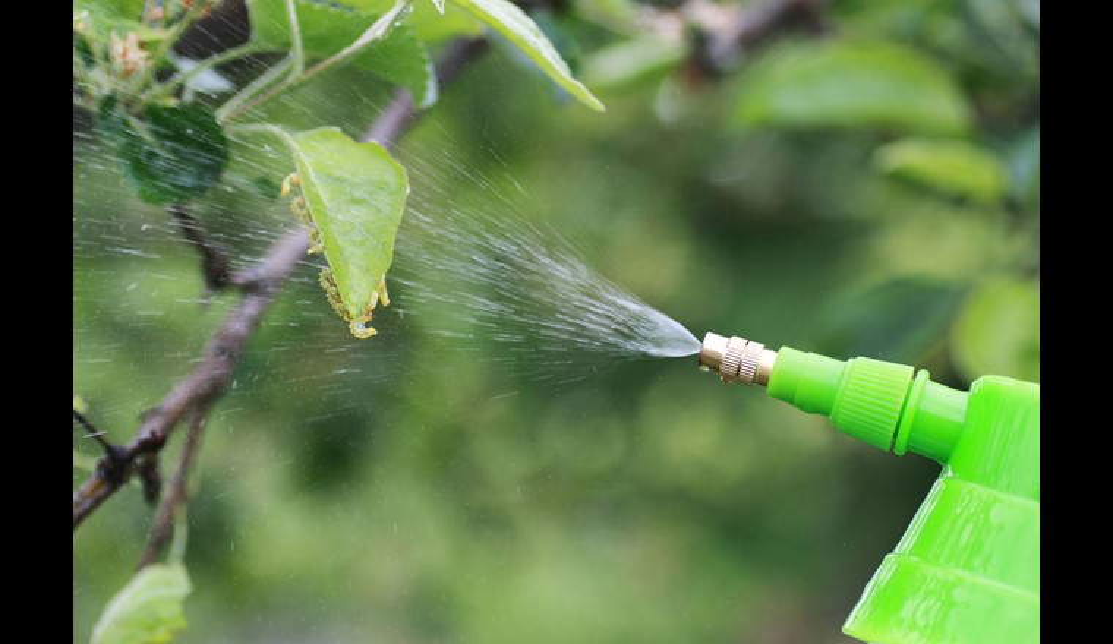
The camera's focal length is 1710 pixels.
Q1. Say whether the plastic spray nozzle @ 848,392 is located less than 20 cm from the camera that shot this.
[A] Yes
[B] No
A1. [B]

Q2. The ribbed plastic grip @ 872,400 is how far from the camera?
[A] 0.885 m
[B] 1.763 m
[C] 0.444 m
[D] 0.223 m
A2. [C]

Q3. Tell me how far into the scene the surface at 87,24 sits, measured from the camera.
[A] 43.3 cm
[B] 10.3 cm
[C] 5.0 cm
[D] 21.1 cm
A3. [A]

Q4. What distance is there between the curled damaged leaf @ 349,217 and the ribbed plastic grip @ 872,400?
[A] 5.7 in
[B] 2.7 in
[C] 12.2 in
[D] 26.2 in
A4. [A]

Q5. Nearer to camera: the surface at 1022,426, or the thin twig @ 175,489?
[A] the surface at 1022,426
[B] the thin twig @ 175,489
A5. [A]

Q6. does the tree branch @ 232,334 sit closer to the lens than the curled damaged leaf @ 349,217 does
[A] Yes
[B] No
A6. [B]

